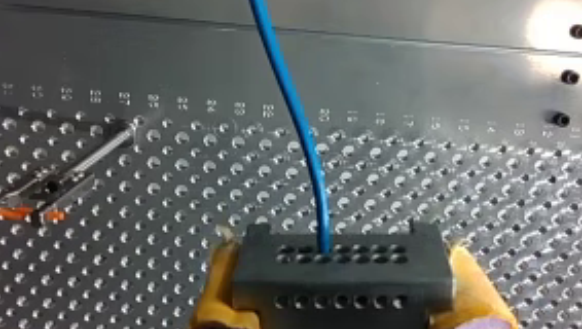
- Judging from the image, how far is the surface at (x=221, y=200) from the surface at (x=202, y=87)?
- Approximately 84 millimetres
- Work out how far the surface at (x=56, y=286) is from the surface at (x=97, y=70).
- Approximately 172 millimetres
- Find the distance between the surface at (x=305, y=75) and the camera.
- Approximately 432 millimetres
- How far does the surface at (x=73, y=11) lie from the point of view of this shot?
- Approximately 430 millimetres
- Depth of the surface at (x=97, y=70) from the viewer?
- Approximately 439 millimetres
